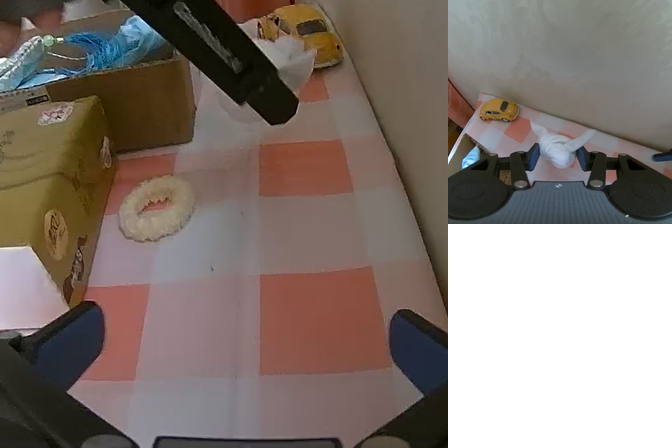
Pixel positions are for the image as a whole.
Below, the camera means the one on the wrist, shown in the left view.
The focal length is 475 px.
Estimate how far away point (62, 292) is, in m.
0.20
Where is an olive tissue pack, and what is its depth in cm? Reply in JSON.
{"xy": [10, 197], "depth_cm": 20.3}
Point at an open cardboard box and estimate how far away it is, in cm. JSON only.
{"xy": [150, 95], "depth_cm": 29.6}
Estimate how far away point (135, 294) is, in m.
0.23
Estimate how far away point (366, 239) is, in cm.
24.0
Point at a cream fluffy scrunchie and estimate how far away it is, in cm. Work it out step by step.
Pixel: (156, 210)
Opposite edges: (117, 222), (194, 194)
Apparent span = sqrt((194 - 117)^2 + (222 - 194)^2) = 82 px
Actual span ≈ 4.6 cm
Distance = focal length * actual span / apparent span = 475 * 4.6 / 82 = 26.6 cm
